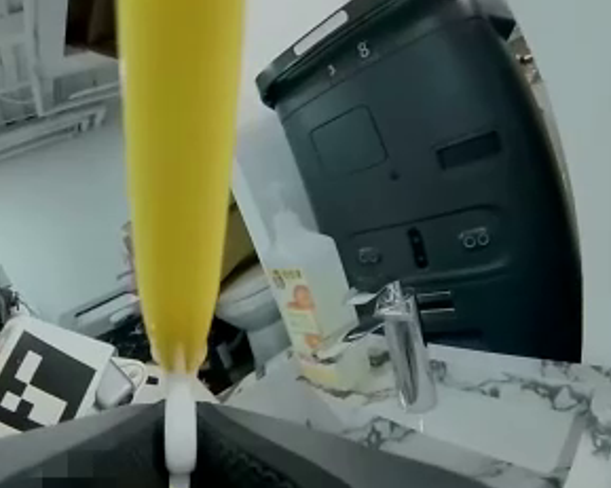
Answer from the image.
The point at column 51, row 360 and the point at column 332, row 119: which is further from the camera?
point at column 332, row 119
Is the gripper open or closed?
Apparently closed around something
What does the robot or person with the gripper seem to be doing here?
It seems to be handling a long yellow object near a sink, though the exact task isn't clear.
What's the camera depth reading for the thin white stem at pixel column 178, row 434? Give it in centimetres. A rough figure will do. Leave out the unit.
8
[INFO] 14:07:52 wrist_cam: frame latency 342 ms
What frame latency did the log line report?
The log line reported a frame latency of 342 ms.
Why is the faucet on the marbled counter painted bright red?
It isn't red; the faucet has a shiny silver, chrome-like finish.
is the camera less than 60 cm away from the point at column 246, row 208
No.
